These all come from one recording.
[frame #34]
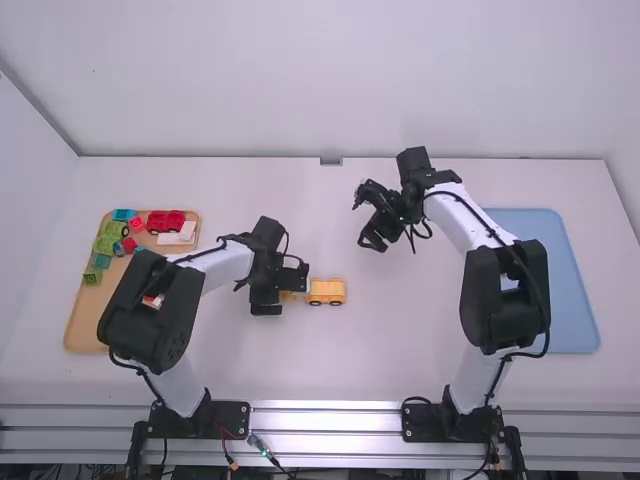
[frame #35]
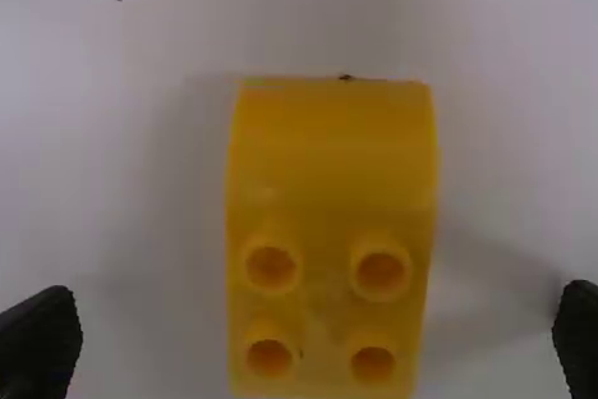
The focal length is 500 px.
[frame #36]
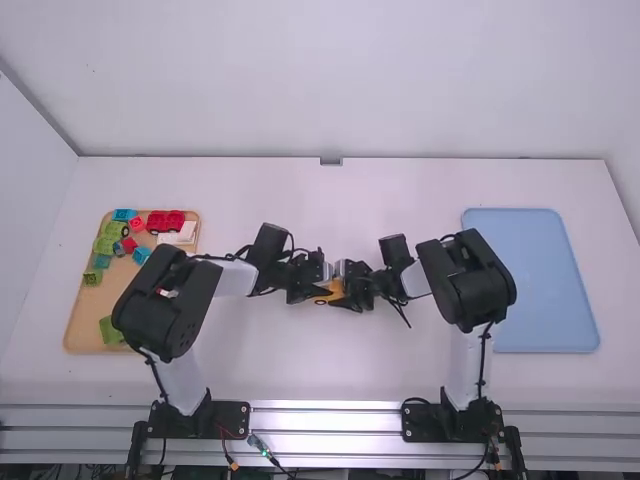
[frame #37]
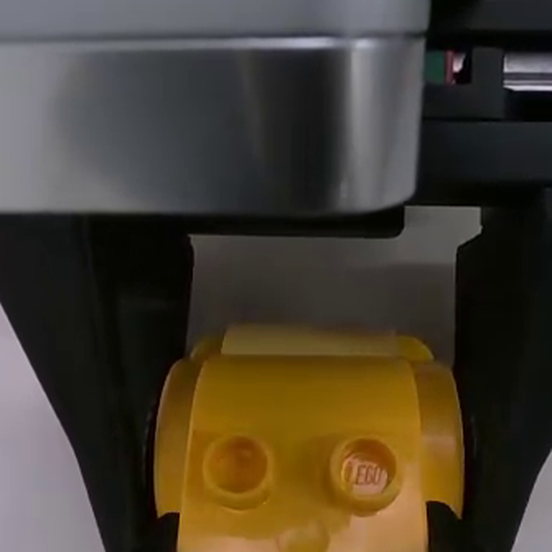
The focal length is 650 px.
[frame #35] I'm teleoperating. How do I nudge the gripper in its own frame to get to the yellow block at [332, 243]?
That's 0.1 inches right, 1.0 inches up and 0.4 inches back.
